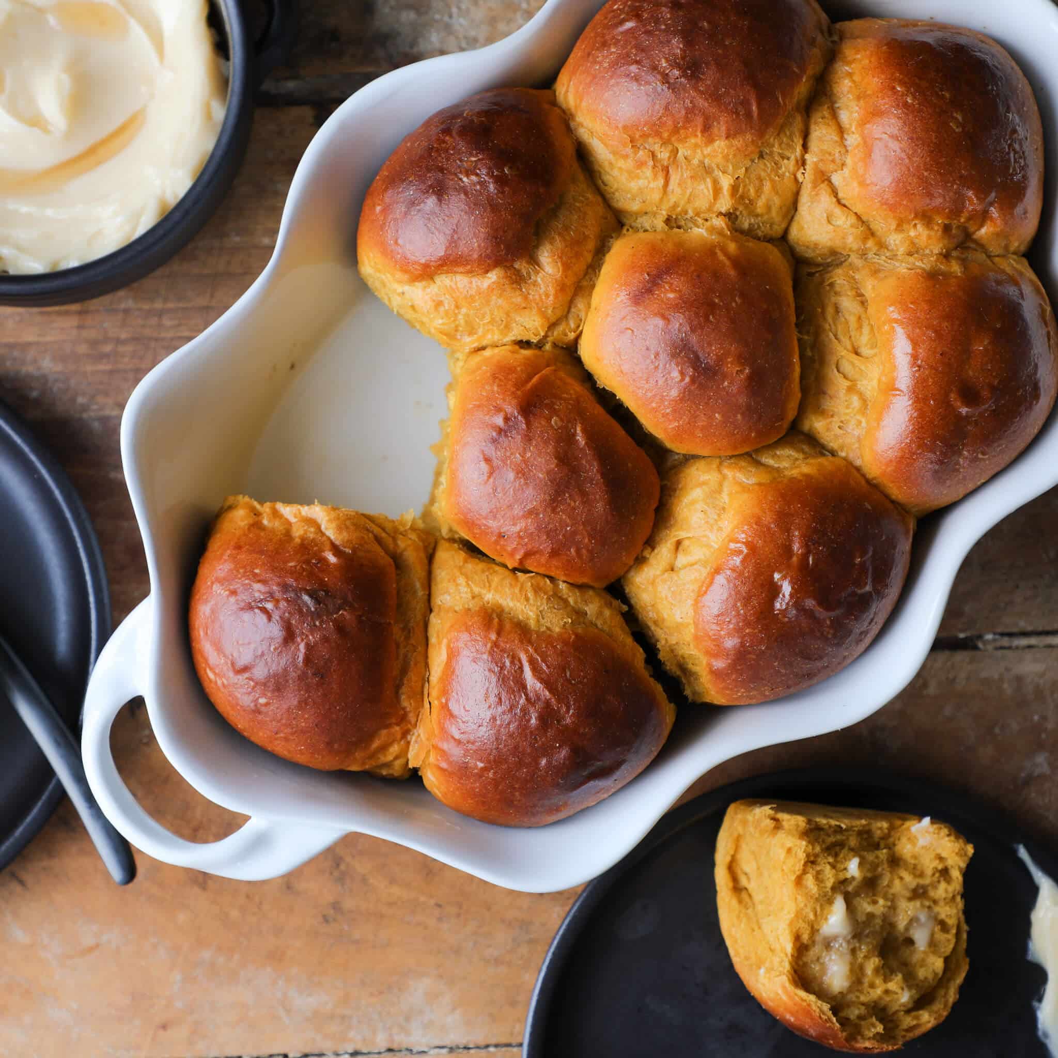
Confirm or deny: the golden brown bread roll at [767, 571] is wider than 10 centimeters.
a. No
b. Yes
a
Report the depth value at the golden brown bread roll at [767, 571].
a. 19.4 centimeters
b. 36.3 centimeters
b
